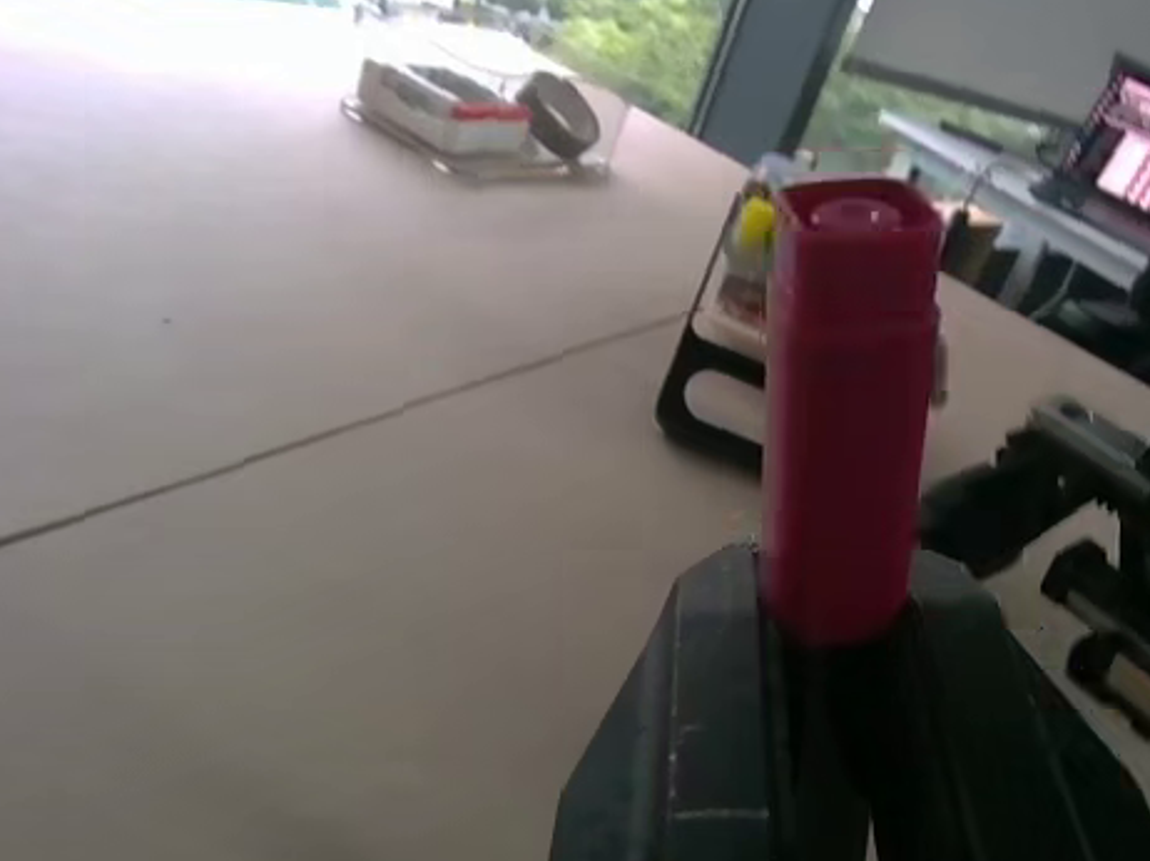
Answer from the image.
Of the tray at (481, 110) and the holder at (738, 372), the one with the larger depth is the tray.
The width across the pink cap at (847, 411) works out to 12 millimeters.
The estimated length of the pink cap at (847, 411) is 36 millimeters.
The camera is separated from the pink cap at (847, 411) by 72 millimeters.
